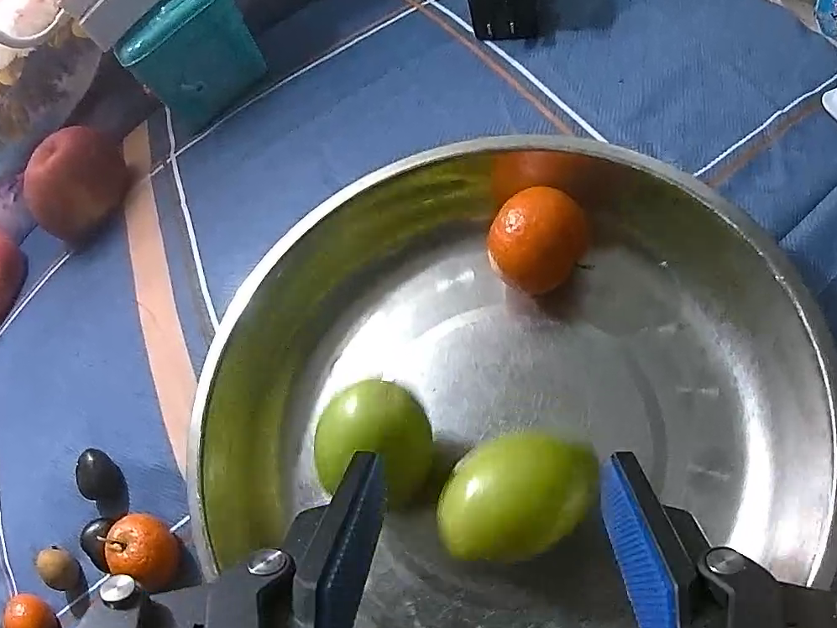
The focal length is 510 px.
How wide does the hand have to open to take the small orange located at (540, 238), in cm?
The small orange located at (540, 238) is roughly 3.4 centimetres across.
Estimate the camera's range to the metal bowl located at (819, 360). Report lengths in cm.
The metal bowl located at (819, 360) lies at roughly 14.5 centimetres from the camera.
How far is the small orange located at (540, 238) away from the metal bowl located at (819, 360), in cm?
The metal bowl located at (819, 360) lies at a distance from the small orange located at (540, 238) of about 10.6 centimetres.
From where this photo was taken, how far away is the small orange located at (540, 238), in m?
The distance between the lens and the small orange located at (540, 238) is 0.176 metres.
